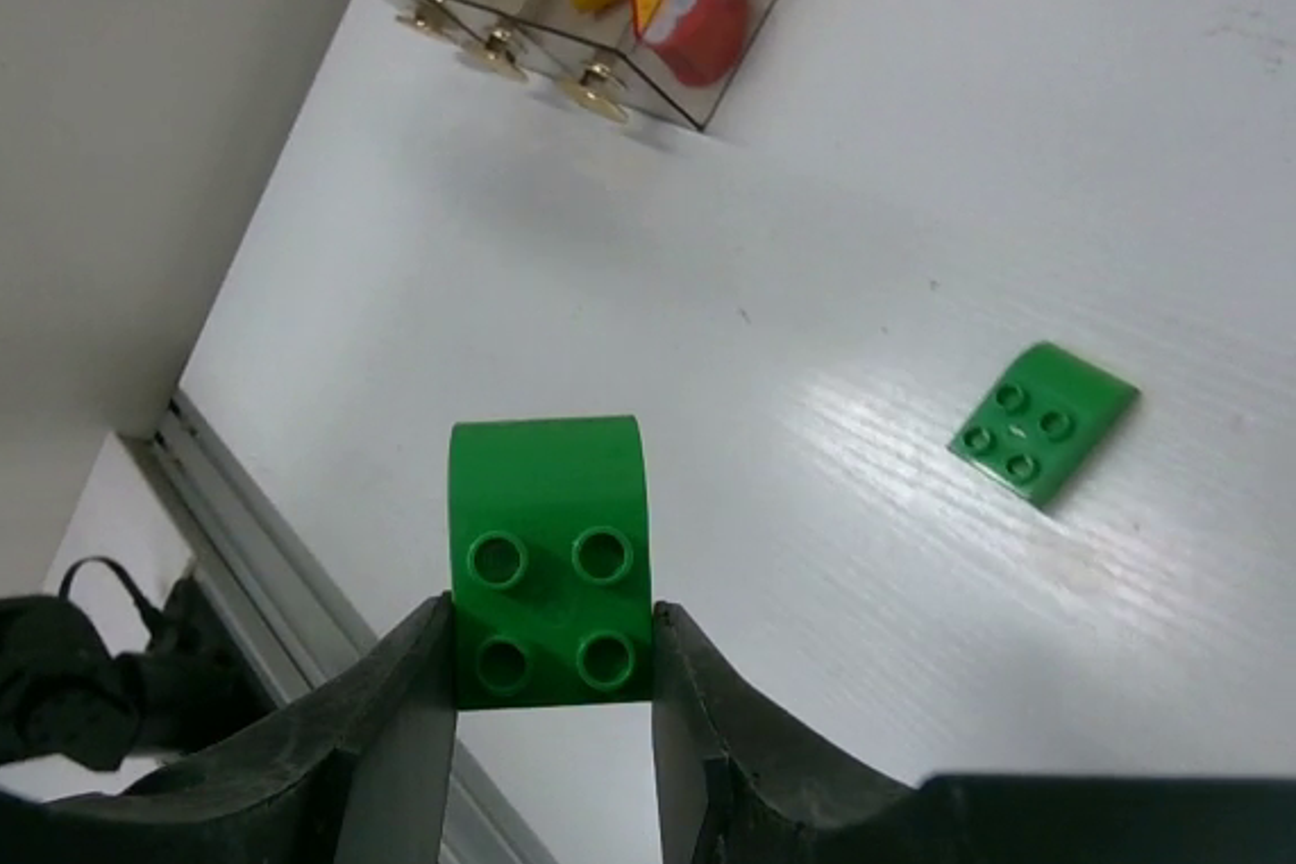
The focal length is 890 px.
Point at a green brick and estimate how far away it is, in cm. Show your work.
Pixel: (1040, 420)
Endpoints: (996, 480), (1087, 363)
Apparent size = sqrt((1087 - 996)^2 + (480 - 363)^2) = 148 px
Real size: about 4.6 cm
Distance from the camera = focal length * real size / apparent size = 890 * 4.6 / 148 = 27.7 cm
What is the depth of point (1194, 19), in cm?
28.3
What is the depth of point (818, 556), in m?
0.33
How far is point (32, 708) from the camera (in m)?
0.43
